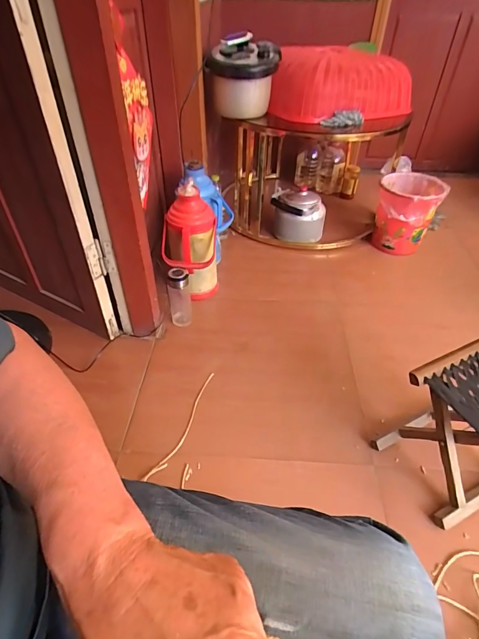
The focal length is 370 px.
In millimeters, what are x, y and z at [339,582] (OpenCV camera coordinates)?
(81, 212, 303)

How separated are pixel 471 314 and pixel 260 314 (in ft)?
2.195

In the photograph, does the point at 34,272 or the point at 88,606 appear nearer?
the point at 88,606

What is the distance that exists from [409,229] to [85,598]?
1.472m

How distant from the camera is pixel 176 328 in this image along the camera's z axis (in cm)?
120.5

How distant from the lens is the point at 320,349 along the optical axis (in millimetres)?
1128

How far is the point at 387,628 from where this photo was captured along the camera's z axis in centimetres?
28.6

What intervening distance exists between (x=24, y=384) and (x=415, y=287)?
4.352 ft

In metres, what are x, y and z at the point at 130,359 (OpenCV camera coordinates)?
(-0.322, 0.119, 1.108)

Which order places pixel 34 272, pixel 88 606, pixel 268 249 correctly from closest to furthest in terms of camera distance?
pixel 88 606 → pixel 34 272 → pixel 268 249

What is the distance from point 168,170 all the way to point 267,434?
38.33 inches

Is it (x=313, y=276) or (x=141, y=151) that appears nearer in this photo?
(x=141, y=151)

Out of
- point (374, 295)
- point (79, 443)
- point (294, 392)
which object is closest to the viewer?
point (79, 443)

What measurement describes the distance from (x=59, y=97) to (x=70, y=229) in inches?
11.27

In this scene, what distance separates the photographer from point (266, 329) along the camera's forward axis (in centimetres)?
116.8

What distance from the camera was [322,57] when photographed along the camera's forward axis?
1319 millimetres

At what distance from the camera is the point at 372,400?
3.363ft

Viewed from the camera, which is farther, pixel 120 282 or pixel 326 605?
pixel 120 282

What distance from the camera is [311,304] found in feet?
4.153

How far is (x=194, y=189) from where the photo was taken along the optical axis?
107.4 cm

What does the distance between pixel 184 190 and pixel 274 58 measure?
0.514 metres

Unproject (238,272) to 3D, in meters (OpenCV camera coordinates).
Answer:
(-0.003, -0.174, 1.384)

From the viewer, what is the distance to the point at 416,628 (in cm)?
28.9
